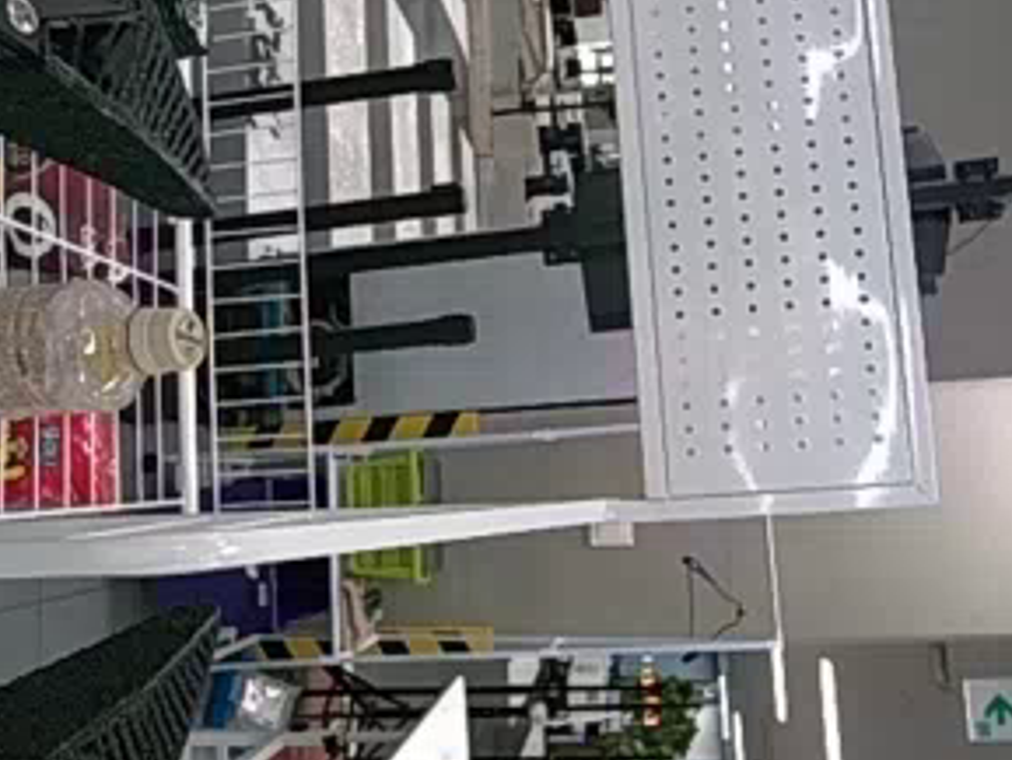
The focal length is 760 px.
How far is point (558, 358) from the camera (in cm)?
218.5
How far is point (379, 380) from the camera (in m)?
2.277
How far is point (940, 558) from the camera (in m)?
1.839
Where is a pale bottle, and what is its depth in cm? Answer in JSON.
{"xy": [43, 348], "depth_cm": 32.5}
